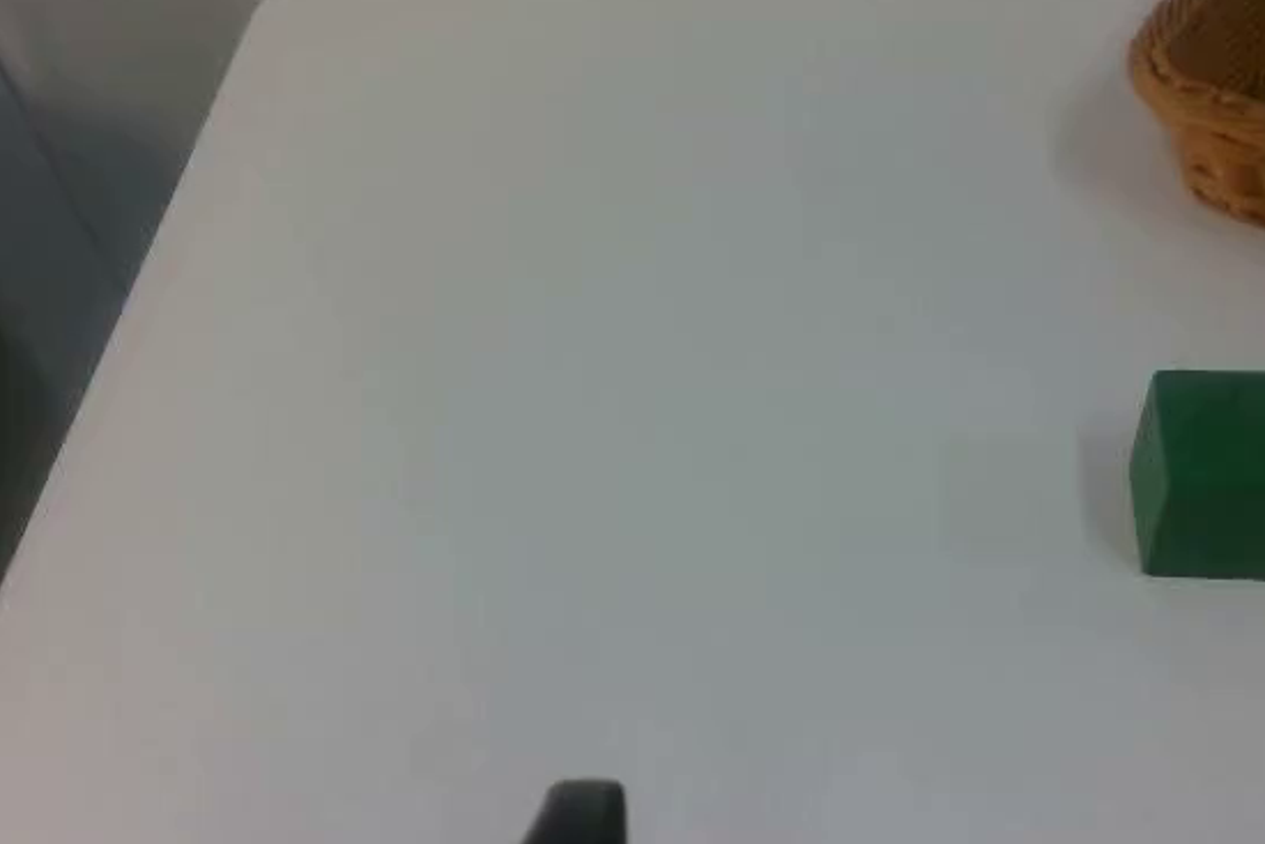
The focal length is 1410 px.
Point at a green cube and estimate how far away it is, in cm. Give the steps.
Position in the image: (1231, 456)
Edge pixels: (1230, 577), (1235, 372)
Size in pixels = √((1235 - 1230)² + (577 - 372)²) = 205 px
True size ≈ 6.7 cm
Depth = focal length × true size / size in pixels = 1410 × 6.7 / 205 = 46.1 cm
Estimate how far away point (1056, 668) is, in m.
0.452
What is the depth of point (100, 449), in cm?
55.4
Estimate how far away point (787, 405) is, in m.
0.536
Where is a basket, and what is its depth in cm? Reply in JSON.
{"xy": [1261, 60], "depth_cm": 61.5}
